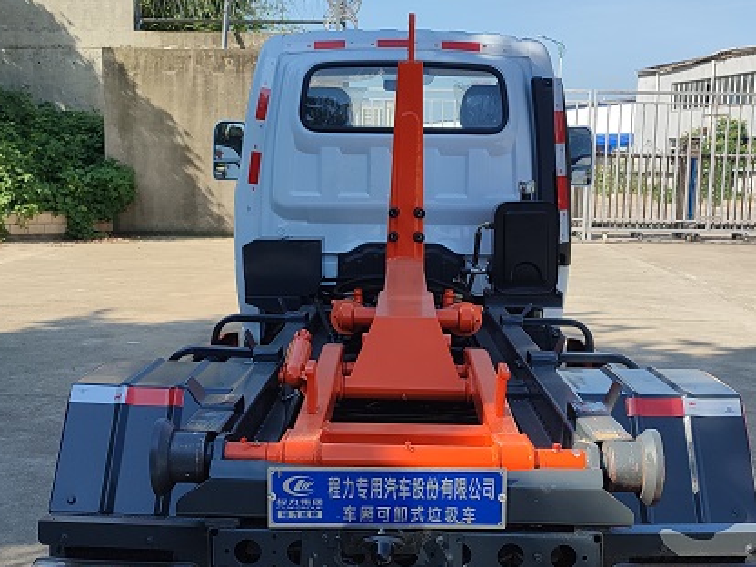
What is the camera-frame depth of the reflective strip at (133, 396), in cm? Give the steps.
Edge pixels: (69, 393), (183, 398)
Real size parallel to the image plane ≈ 30.4 cm
Apparent size = √((183 - 69)² + (398 - 393)²) = 114 px
Focal length ≈ 820 px
Depth = focal length · real size / apparent size = 820 · 30.4 / 114 = 218.7 cm
